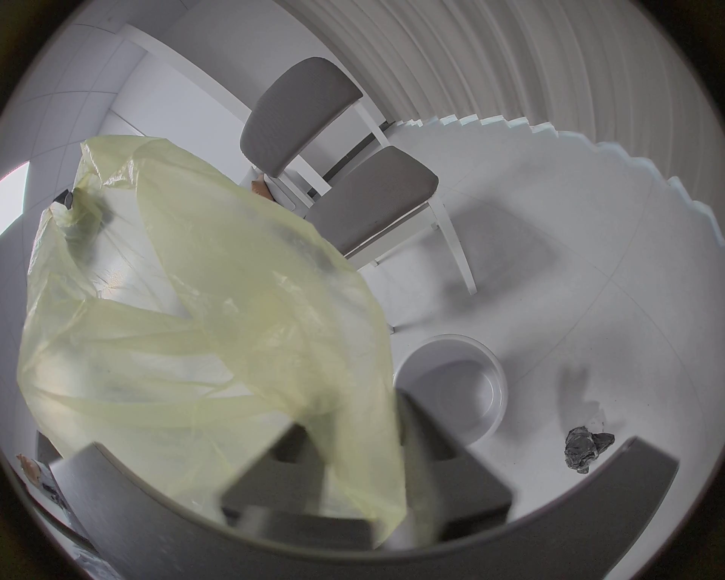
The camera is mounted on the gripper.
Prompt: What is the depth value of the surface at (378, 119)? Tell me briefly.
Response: About 1908mm.

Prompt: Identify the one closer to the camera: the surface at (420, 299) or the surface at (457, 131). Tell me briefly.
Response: The surface at (420, 299) is closer to the camera.

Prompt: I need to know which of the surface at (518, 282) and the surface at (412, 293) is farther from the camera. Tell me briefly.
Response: That's the surface at (412, 293).

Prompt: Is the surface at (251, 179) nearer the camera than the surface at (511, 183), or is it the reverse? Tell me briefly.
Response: The surface at (511, 183) is closest.

